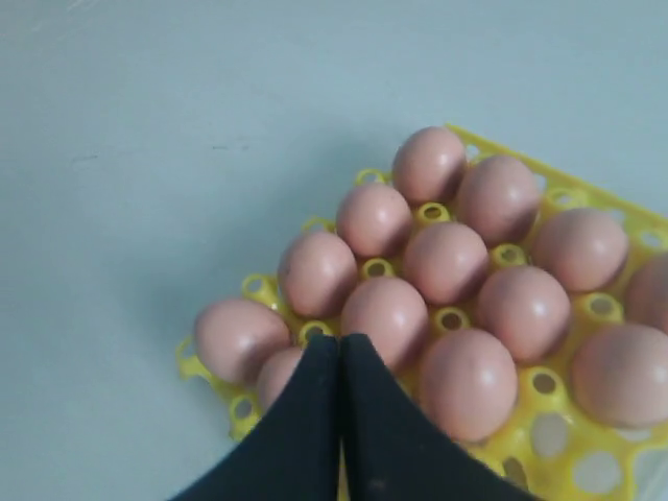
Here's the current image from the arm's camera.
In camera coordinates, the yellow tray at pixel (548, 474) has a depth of 20.7 cm.
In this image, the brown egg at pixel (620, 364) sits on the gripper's right.
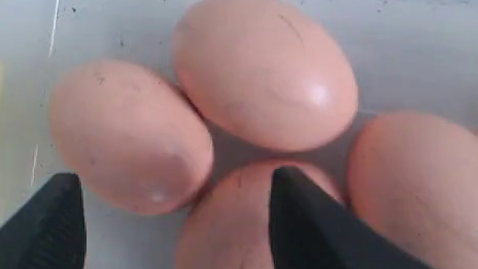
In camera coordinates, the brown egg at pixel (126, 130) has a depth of 14.8 cm.
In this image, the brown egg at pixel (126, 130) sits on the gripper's left.
